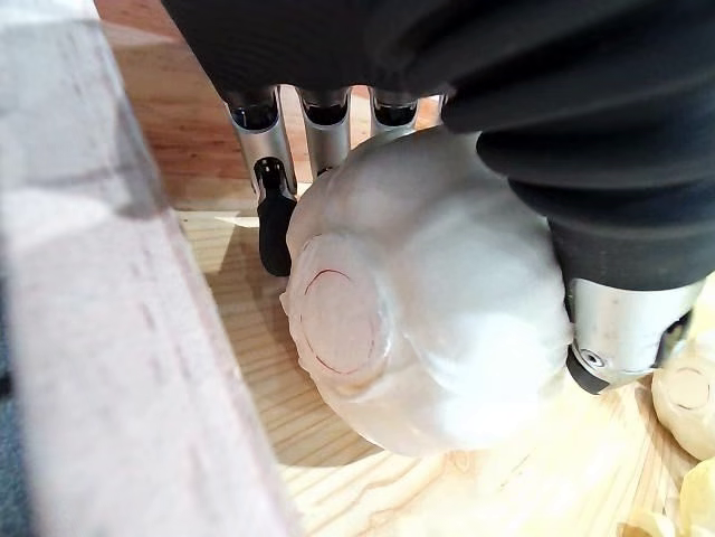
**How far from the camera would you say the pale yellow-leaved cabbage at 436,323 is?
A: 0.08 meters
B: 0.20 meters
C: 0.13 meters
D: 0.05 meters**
A: 0.08 meters

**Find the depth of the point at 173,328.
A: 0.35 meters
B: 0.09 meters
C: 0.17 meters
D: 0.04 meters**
B: 0.09 meters

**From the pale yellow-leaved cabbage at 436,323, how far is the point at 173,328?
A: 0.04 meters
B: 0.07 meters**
B: 0.07 meters

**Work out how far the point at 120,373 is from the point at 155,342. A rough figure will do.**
0.01 meters

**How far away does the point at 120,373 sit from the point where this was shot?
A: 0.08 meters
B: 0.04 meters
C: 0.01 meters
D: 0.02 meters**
A: 0.08 meters

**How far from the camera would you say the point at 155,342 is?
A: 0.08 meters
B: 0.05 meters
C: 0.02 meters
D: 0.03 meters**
A: 0.08 meters

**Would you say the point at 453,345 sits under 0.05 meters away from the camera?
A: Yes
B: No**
B: No

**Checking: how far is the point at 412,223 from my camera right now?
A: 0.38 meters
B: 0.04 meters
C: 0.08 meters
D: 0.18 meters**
C: 0.08 meters

